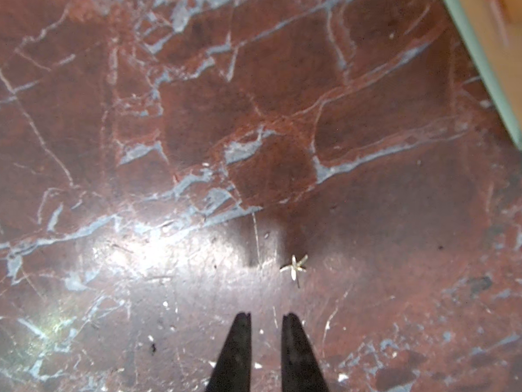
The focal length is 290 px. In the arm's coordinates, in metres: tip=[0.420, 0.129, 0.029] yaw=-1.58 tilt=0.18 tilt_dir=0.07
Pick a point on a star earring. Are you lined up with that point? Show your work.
Star earring: pixel (294, 267)
Going straight down, the gripper lands at: (266, 283)
Offset right in the image ≈ 0.010 m
Offset up in the image ≈ 0.007 m
Image right, in the arm's axes = (cos(yaw), sin(yaw)) = (cos(-1.58), sin(-1.58)) = (-0.009, -1.000)
Image up, in the arm's axes = (-sin(yaw), cos(yaw)) = (1.000, -0.009)
Move = offset right × image right + offset up × image up = 0.010 × (-0.009, -1.000) + 0.007 × (1.000, -0.009) = (0.007, -0.010) m
Target = tip + move = (0.420, 0.129) + (0.007, -0.010) = (0.427, 0.119) m
Length of the move = √(0.007² + (-0.010)²) = 0.012 m
Lined up (within 0.02 m)? 0.012 < 0.02, so yes
